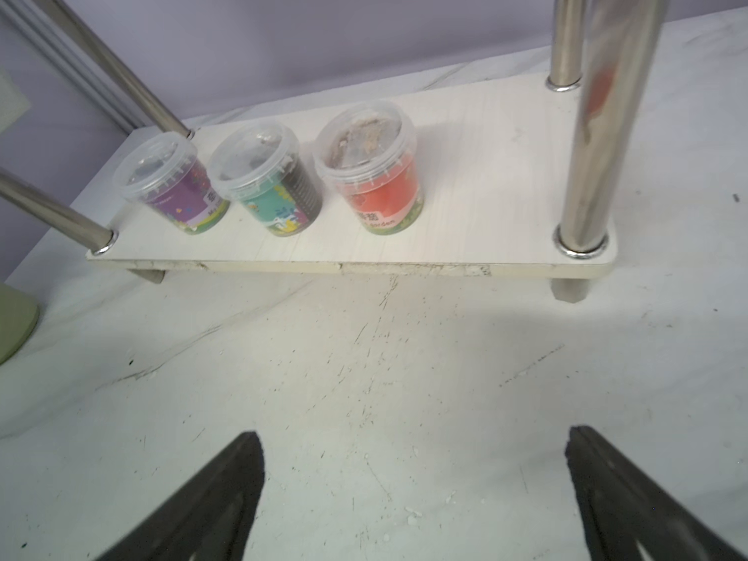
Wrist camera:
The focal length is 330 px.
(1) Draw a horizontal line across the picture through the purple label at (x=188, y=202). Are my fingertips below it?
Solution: Yes.
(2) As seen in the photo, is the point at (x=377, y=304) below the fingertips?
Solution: No.
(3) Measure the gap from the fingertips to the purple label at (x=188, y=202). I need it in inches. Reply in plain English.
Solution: The gap from the gripper tips to the purple label at (x=188, y=202) is around 11.8 in.
